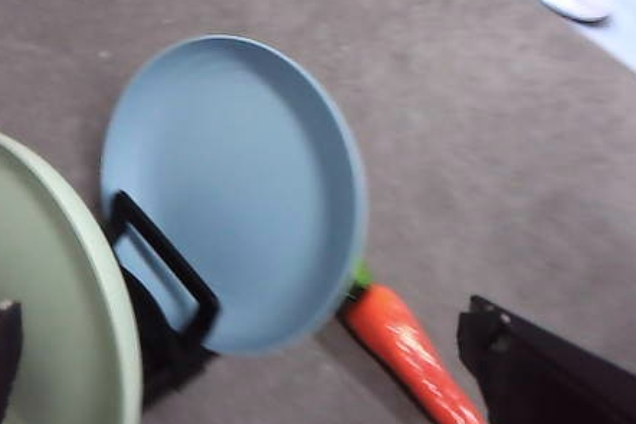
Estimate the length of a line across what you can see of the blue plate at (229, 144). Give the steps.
True size ≈ 19.8 cm
Edge pixels: (150, 62), (334, 311)
Size in the image = √((334 - 150)² + (311 - 62)²) = 310 px
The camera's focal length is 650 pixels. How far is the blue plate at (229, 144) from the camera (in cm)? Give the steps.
Depth = focal length · true size / size in the image = 650 · 19.8 / 310 = 41.5 cm
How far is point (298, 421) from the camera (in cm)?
43.8
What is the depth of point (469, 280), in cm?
54.3
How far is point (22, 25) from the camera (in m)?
0.621
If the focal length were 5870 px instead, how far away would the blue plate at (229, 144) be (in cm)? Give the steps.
Depth = focal length · true size / size in the image = 5870 · 19.8 / 310 = 374.9 cm
